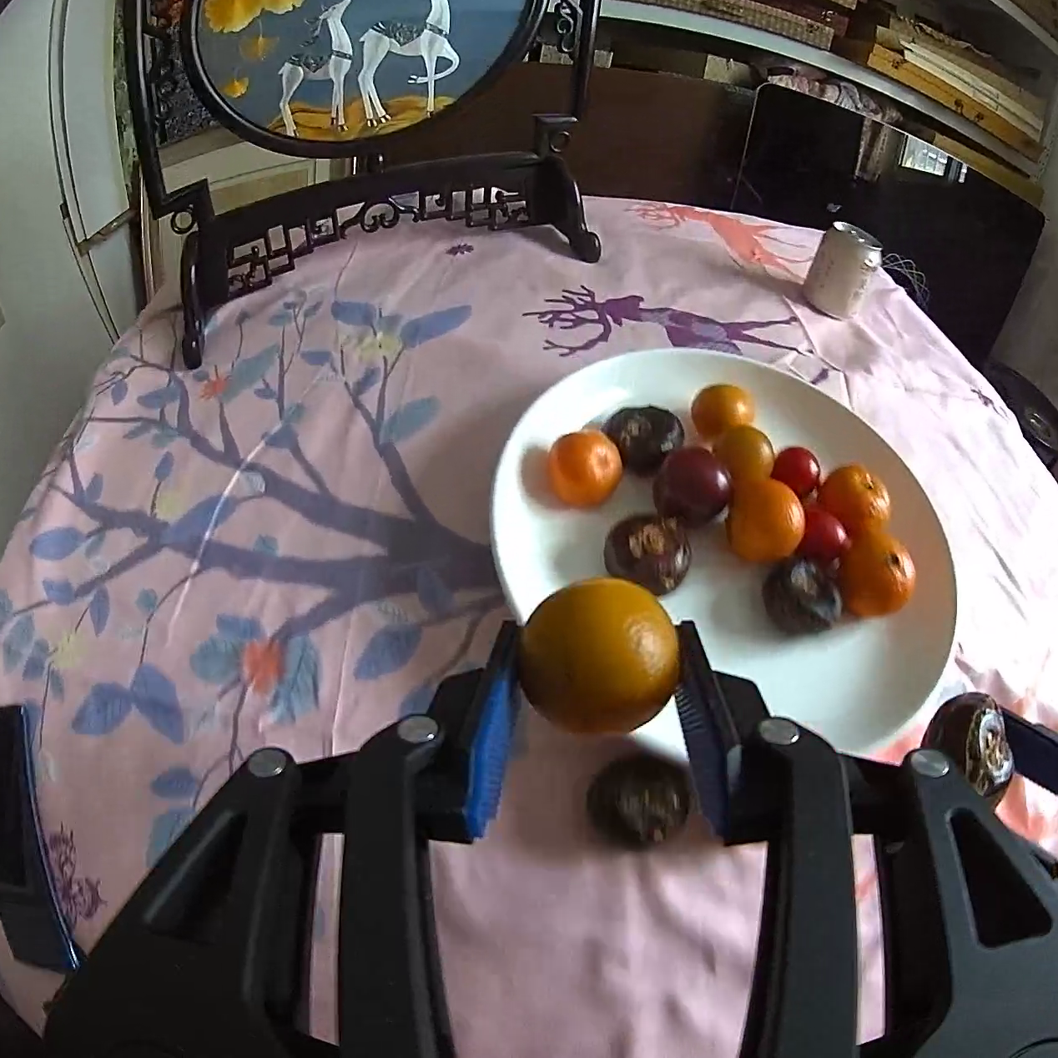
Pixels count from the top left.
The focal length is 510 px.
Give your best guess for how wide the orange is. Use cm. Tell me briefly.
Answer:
That'd be about 3.4 centimeters.
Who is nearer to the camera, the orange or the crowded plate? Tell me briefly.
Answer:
The orange is nearer the lens.
